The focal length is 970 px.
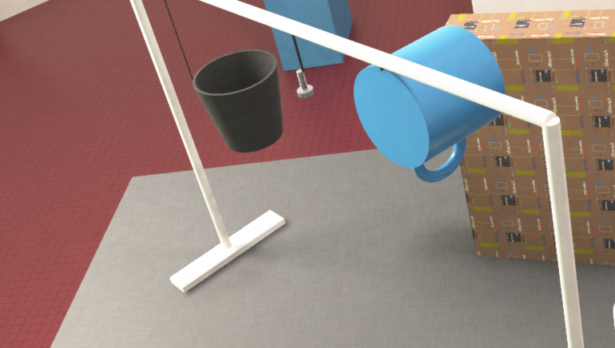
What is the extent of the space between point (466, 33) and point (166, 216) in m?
0.680

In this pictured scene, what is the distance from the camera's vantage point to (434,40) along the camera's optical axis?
0.741 m

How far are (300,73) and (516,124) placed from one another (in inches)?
10.77

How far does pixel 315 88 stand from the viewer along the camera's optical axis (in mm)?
2925

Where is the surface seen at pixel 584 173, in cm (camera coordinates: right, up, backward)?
(28.2, 0.0, -98.3)

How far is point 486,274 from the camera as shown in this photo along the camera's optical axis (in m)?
1.080

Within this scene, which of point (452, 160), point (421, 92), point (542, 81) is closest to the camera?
point (421, 92)

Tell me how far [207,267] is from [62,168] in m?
1.811

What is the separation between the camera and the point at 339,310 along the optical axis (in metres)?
1.090

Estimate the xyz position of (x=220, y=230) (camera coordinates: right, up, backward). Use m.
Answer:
(-0.108, -0.069, -1.194)

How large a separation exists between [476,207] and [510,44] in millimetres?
215

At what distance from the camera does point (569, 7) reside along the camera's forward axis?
2772 millimetres

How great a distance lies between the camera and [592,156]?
96.6 centimetres

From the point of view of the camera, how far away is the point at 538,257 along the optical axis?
3.526ft

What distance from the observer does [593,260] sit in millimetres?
1048

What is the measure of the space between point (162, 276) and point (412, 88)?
0.605 meters

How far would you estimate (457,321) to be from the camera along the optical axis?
1.032 m

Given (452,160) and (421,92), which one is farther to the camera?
(452,160)

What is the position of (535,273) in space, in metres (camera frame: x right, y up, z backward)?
(0.251, -0.110, -1.063)

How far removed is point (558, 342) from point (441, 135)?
35.9 centimetres

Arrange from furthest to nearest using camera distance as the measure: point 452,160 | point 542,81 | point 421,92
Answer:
point 542,81, point 452,160, point 421,92
